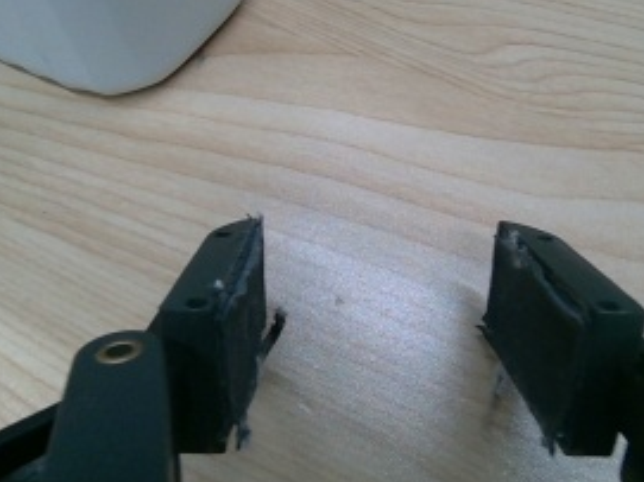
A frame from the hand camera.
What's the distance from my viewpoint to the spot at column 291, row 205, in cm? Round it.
12
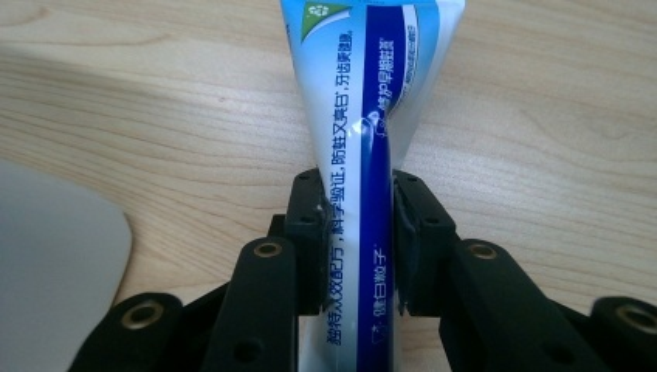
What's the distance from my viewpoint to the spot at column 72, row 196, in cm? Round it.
14
